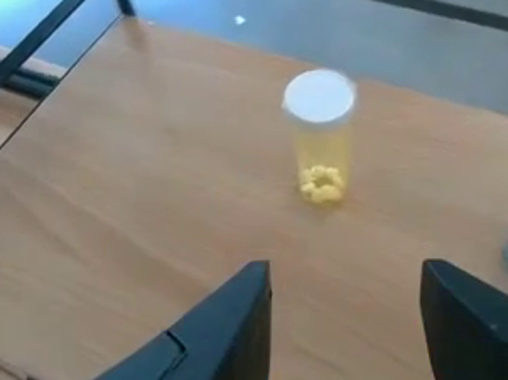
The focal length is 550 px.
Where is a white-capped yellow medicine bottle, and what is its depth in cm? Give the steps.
Pixel: (319, 92)
Opposite edges: (294, 136), (350, 136)
Size in the image = 350 - 294 = 56 px
Actual size ~ 2.2 cm
Distance = focal length * actual size / size in the image = 550 * 2.2 / 56 = 21.6 cm
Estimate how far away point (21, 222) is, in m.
0.25
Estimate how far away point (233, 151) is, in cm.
26.9
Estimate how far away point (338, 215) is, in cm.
24.6
